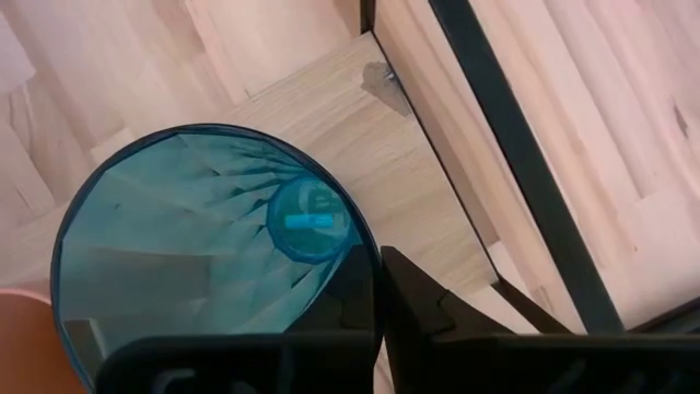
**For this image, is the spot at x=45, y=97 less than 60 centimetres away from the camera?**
yes

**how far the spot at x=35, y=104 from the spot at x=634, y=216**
52.0 centimetres

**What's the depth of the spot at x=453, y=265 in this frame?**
25.3 centimetres

